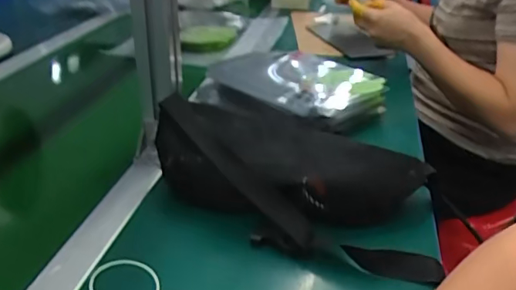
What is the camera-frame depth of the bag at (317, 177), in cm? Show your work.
Edges: (172, 188), (437, 260)
Physical size across the line of sight ≈ 27.5 cm
Size in pixels = √((437 - 172)² + (260 - 188)²) = 275 px
Focal length ≈ 530 px
Distance from the camera = focal length · physical size / size in pixels = 530 · 27.5 / 275 = 53.0 cm
